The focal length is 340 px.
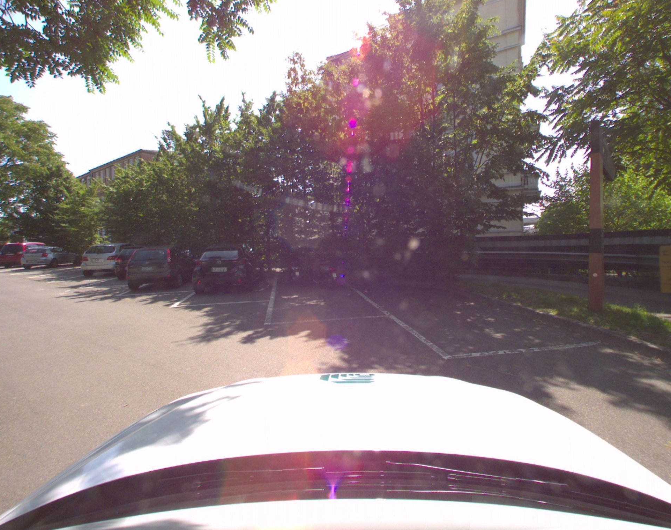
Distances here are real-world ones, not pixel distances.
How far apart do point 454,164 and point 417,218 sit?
1.83m

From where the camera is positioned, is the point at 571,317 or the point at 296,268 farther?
the point at 296,268

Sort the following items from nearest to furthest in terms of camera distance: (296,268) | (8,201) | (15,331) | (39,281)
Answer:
1. (15,331)
2. (296,268)
3. (39,281)
4. (8,201)

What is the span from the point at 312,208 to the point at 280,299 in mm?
5492

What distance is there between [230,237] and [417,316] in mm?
11305

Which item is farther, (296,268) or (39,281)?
(39,281)

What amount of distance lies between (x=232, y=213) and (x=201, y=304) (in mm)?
7075

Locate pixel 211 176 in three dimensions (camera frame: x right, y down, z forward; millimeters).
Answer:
(-5770, -4071, 15688)

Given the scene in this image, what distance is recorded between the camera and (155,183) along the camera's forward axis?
64.0 ft

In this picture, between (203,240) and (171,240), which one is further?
(171,240)

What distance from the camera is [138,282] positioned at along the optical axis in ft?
37.4

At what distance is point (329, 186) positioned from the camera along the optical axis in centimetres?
1137

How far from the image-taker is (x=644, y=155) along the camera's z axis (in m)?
11.9

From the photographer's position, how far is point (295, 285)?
1147 centimetres

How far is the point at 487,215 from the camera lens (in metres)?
8.94

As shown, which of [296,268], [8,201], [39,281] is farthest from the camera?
[8,201]

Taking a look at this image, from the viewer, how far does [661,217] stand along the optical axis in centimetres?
1518

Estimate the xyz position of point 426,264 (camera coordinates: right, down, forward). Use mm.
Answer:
(2789, -21, 10295)

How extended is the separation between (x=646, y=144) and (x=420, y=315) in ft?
37.9

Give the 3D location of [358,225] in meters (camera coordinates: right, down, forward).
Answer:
(0.85, -1.41, 12.00)

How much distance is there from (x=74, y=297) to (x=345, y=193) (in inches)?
361

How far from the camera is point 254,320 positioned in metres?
6.76

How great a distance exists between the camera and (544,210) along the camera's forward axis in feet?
56.1
